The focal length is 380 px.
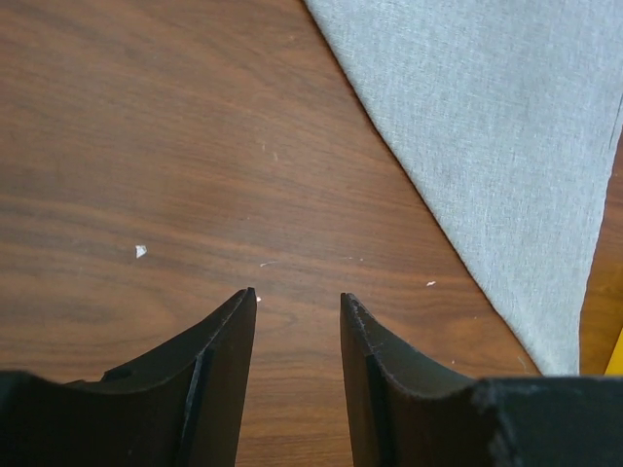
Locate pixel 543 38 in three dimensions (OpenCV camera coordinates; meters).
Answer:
(0.192, -0.168, 0.319)

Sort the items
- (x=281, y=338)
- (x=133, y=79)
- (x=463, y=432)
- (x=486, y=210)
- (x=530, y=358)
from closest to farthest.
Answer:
1. (x=463, y=432)
2. (x=133, y=79)
3. (x=281, y=338)
4. (x=486, y=210)
5. (x=530, y=358)

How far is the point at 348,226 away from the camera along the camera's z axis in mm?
293

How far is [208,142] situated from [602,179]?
0.377 m

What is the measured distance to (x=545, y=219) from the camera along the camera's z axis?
360mm

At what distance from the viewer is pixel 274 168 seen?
26.5 centimetres

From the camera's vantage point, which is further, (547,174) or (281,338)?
(547,174)

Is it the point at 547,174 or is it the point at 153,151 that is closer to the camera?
the point at 153,151

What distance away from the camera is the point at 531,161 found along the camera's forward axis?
34.0 cm

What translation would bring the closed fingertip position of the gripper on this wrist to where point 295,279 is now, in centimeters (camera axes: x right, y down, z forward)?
(-0.9, 0.8, 13.9)

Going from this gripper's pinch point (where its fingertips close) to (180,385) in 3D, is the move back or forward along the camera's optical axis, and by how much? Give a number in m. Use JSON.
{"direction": "back", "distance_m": 0.083}

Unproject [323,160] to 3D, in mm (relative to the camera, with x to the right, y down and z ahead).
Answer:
(4, -56, 276)

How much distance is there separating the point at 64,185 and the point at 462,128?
288 millimetres

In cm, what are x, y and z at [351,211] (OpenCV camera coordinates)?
(2.6, -1.9, 29.2)

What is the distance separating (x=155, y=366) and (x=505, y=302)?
0.345 metres

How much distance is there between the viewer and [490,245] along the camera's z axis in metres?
0.343

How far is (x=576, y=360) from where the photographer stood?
409 mm

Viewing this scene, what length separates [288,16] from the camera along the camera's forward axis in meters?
0.248

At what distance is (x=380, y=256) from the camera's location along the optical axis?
30.8 centimetres

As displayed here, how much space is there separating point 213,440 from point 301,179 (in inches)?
8.18

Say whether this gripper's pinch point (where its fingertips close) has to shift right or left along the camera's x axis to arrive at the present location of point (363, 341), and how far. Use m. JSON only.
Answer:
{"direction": "right", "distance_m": 0.019}

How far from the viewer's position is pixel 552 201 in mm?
359

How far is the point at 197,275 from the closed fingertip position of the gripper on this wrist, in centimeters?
13.6

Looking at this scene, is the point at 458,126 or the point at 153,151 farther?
the point at 458,126

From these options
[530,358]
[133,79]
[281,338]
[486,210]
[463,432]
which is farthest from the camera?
[530,358]

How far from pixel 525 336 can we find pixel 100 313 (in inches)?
14.72

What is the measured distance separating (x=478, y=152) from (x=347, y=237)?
0.136m
